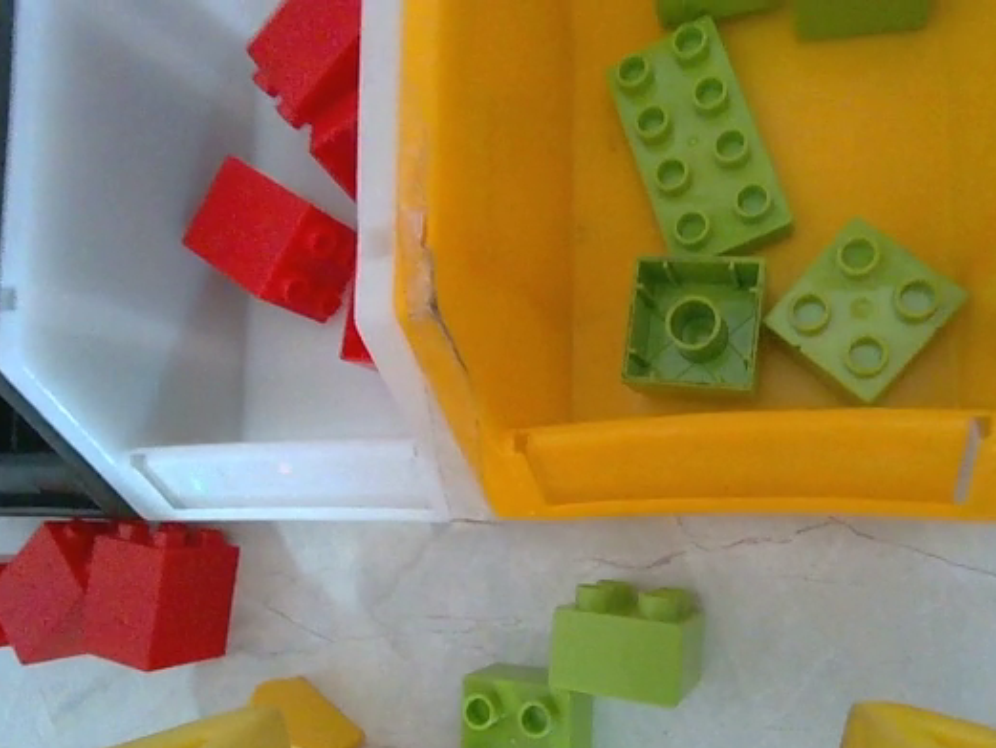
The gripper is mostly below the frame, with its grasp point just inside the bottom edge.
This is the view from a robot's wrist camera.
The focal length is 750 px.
Question: pointing at the lime green lego @ (868,305): required horizontal and vertical move
Options: left by 70 mm, up by 30 mm | right by 70 mm, up by 30 mm | right by 70 mm, down by 30 mm | left by 70 mm, down by 30 mm
Answer: right by 70 mm, up by 30 mm

Question: pointing at the orange-yellow container @ (974,132): required horizontal and vertical move
Options: right by 88 mm, down by 65 mm | left by 88 mm, down by 65 mm | right by 88 mm, up by 65 mm | left by 88 mm, up by 65 mm
Answer: right by 88 mm, up by 65 mm

Question: Where's the long lime green brick @ (629,645) relative to the claw, left or right?
Options: left | right
Answer: right

Question: lateral delta fingertips to the small green brick @ (528,731)
In mm, please.
Answer: Left by 8 mm.

Question: How far forward along the approach axis does the long lime green brick @ (629,645) sit relative to the gripper's fingertips?
Options: 71 mm | 127 mm | 39 mm
Answer: 71 mm

Question: Estimate how much forward motion is left before the fingertips come level with the lime green lego @ (868,305).
Options: 210 mm | 443 mm | 100 mm
Answer: 100 mm

